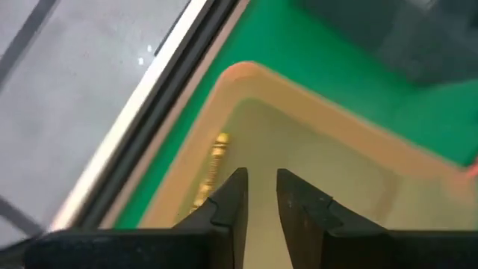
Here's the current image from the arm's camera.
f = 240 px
The distance from the fingertips to the orange tray at (321, 105) is 0.092 meters.
